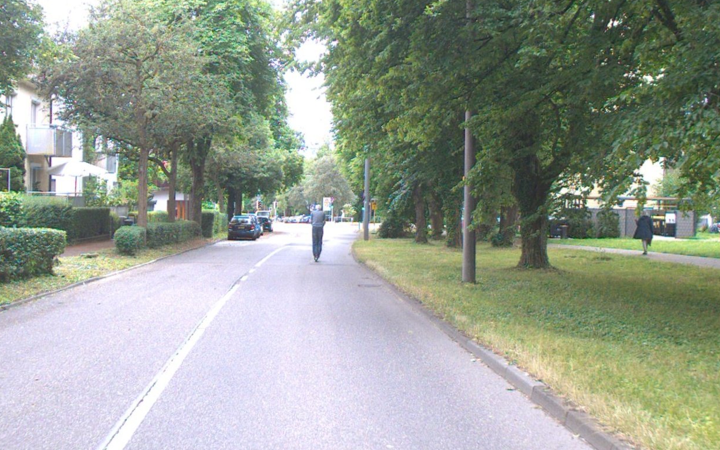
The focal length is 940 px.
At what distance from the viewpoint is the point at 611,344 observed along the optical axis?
10.3 metres

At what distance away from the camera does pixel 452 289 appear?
701 inches

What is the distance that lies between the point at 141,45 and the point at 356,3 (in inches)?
808

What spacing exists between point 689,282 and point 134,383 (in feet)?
56.4

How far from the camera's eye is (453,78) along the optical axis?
16327 mm

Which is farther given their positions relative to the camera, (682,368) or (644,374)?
(682,368)

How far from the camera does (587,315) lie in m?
14.4

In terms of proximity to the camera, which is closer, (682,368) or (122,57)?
(682,368)

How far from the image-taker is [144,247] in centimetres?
3340

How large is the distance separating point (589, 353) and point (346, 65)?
16781 millimetres

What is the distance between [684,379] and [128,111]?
2701cm

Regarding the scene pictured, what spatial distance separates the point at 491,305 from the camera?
14616 mm

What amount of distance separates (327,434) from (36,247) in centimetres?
1327

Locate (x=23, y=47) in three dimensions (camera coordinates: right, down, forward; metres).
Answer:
(-5.68, -2.86, 15.64)

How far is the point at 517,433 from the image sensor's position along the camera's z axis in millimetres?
6921

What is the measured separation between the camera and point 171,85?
33599mm

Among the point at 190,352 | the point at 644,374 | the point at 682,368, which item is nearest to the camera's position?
the point at 644,374

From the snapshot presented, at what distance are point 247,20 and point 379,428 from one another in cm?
4766

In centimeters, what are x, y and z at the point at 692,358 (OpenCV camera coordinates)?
(327, 125, 954)

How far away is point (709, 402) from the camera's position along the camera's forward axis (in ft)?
22.9

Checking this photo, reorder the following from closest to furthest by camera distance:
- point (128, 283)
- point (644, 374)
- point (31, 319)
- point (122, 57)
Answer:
point (644, 374), point (31, 319), point (128, 283), point (122, 57)

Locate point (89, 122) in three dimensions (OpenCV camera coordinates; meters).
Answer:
(-9.05, -3.26, 31.12)

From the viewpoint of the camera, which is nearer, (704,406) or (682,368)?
(704,406)
